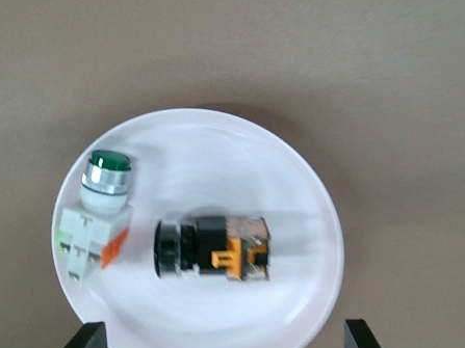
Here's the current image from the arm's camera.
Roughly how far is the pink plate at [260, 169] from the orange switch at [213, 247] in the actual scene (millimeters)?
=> ~57 millimeters
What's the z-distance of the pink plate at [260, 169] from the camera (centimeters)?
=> ~25.3 centimeters
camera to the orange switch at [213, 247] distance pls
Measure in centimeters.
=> ~23.4 centimeters
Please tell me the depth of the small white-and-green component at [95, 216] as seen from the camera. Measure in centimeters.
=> ~23.6 centimeters
